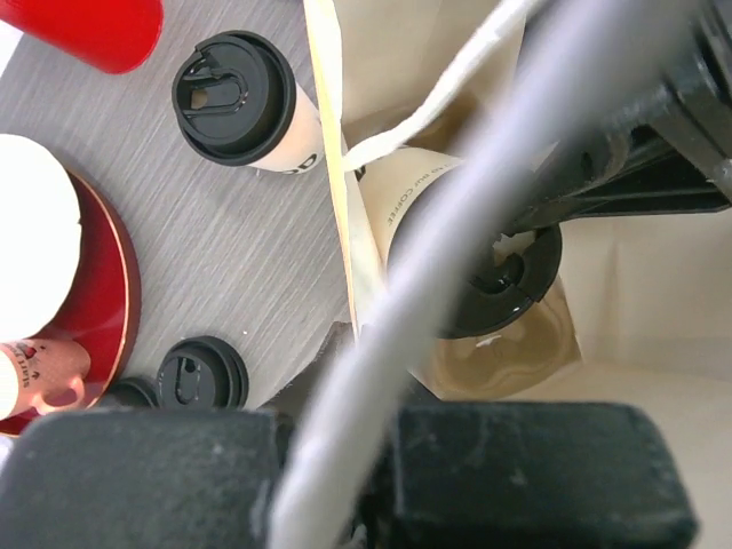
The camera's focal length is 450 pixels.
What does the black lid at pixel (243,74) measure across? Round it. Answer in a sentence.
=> To grasp the black lid at pixel (243,74), the gripper must open about 0.08 m.
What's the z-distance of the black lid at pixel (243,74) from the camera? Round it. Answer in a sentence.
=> The distance from the camera to the black lid at pixel (243,74) comes out to 0.29 m.
